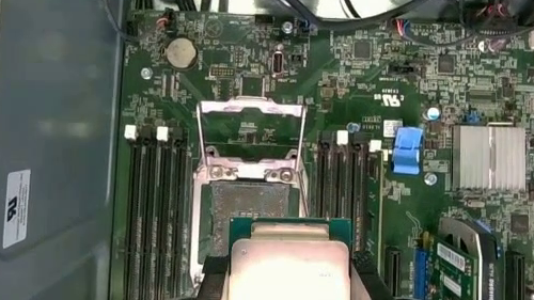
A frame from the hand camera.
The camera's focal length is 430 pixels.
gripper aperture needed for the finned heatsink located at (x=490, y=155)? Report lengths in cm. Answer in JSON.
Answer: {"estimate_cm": 4.6}
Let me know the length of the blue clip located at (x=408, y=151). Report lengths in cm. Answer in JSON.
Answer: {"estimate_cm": 3.2}
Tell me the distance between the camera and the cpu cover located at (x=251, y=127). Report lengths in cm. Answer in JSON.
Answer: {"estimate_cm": 28.6}
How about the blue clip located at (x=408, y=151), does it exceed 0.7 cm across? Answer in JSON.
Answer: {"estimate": true}
